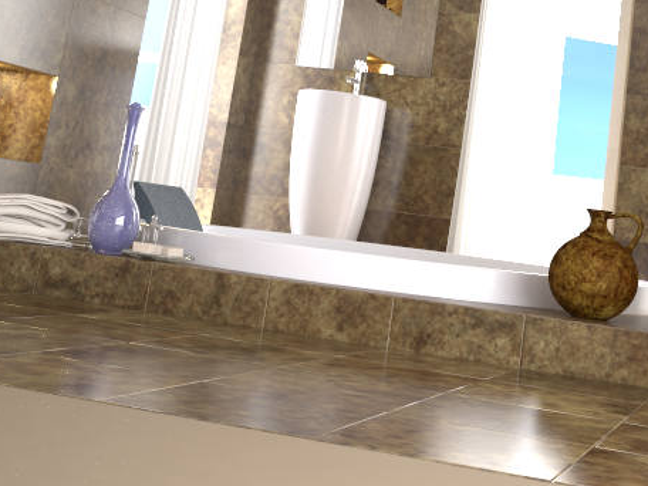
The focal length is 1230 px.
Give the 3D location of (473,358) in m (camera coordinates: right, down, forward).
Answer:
(0.36, 0.27, 3.09)

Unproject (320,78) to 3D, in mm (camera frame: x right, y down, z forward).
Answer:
(-29, -872, 6714)

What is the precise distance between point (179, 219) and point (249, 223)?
2.29 m

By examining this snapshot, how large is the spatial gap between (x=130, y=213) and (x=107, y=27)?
217 centimetres

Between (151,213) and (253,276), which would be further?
(151,213)

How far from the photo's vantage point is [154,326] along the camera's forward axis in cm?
305

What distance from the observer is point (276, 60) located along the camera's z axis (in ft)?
22.3

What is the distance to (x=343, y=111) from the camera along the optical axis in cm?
620

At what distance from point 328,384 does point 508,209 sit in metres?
4.03

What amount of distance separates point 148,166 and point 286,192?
3.51 ft

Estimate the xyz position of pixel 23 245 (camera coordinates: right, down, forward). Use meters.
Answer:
(-0.80, -0.01, 3.55)

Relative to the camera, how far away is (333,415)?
6.62 feet

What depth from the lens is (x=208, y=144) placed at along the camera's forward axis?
22.0 ft

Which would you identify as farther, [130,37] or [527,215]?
[527,215]

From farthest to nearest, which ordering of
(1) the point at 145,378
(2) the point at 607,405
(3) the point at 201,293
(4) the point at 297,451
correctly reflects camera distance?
(3) the point at 201,293, (2) the point at 607,405, (1) the point at 145,378, (4) the point at 297,451

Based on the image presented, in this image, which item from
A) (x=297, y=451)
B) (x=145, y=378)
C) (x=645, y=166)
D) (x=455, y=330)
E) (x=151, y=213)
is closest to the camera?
(x=297, y=451)

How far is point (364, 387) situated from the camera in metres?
2.39

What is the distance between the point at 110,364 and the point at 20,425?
2.07 feet

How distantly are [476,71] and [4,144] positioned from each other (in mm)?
2392

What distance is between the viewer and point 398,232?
6.53m

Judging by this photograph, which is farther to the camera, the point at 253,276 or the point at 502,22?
the point at 502,22

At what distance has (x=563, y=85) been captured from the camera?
2159 centimetres

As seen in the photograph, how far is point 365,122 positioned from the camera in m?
6.25
